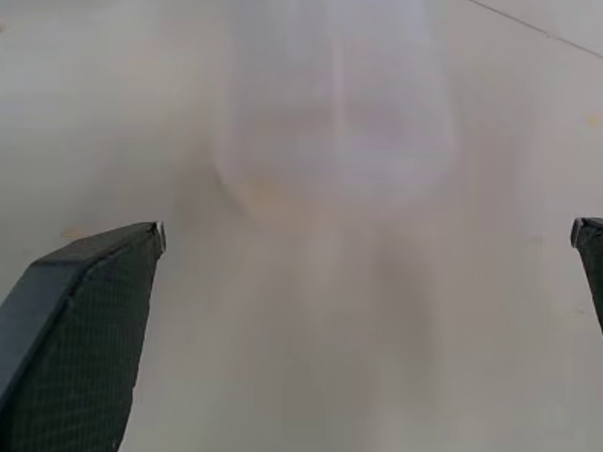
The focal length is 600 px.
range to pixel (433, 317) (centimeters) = 22
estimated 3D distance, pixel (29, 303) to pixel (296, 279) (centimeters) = 18
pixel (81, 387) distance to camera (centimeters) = 7
